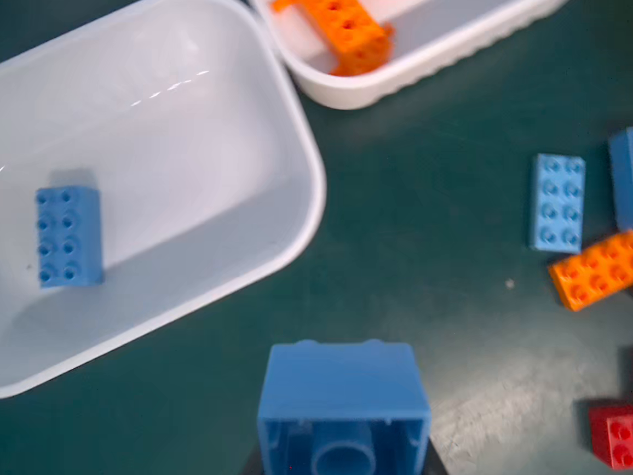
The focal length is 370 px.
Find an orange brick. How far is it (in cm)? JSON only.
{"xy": [613, 264], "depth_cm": 26.1}
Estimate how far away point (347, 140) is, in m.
0.271
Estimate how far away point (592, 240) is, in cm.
27.0
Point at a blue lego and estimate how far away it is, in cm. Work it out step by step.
Pixel: (346, 413)
Endpoints: (258, 435), (429, 435)
Size in pixels = 429 - 258 = 171 px
Physical size ≈ 3.2 cm
Depth = focal length × physical size / size in pixels = 370 × 3.2 / 171 = 6.9 cm
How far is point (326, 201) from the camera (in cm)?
26.9
